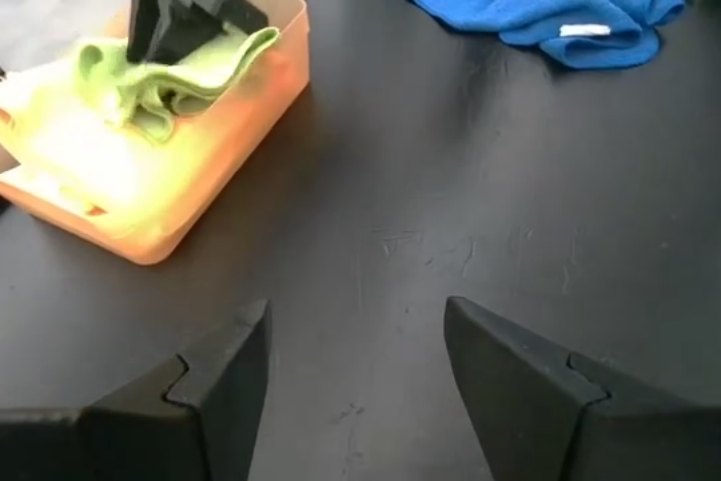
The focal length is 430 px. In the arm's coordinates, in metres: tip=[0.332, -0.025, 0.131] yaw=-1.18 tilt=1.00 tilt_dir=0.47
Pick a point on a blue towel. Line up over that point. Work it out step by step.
Blue towel: at (526, 20)
Where the gripper would land: (374, 446)
Offset right in the picture ≈ 0.162 m
Offset up in the picture ≈ 0.345 m
Picture right, in the arm's axes = (cos(yaw), sin(yaw)) = (cos(-1.18), sin(-1.18)) = (0.381, -0.925)
Picture up, in the arm's axes = (-sin(yaw), cos(yaw)) = (0.925, 0.381)
Move = offset right × picture right + offset up × picture up = 0.162 × (0.381, -0.925) + 0.345 × (0.925, 0.381) = (0.381, -0.018) m
New position = tip + move = (0.332, -0.025) + (0.381, -0.018) = (0.713, -0.043) m
Distance to move = √(0.381² + (-0.018)²) = 0.381 m
Lined up already (within 0.02 m)? 0.381 ≥ 0.02, so no
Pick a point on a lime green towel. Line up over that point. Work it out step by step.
Lime green towel: at (135, 92)
Where the gripper would land: (374, 446)
Offset right in the picture ≈ -0.146 m
Offset up in the picture ≈ 0.208 m
Picture right, in the arm's axes = (cos(yaw), sin(yaw)) = (cos(-1.18), sin(-1.18)) = (0.381, -0.925)
Picture up, in the arm's axes = (-sin(yaw), cos(yaw)) = (0.925, 0.381)
Move = offset right × picture right + offset up × picture up = -0.146 × (0.381, -0.925) + 0.208 × (0.925, 0.381) = (0.137, 0.214) m
New position = tip + move = (0.332, -0.025) + (0.137, 0.214) = (0.469, 0.189) m
Distance to move = √(0.137² + 0.214²) = 0.254 m
Lined up already (within 0.02 m)? 0.254 ≥ 0.02, so no
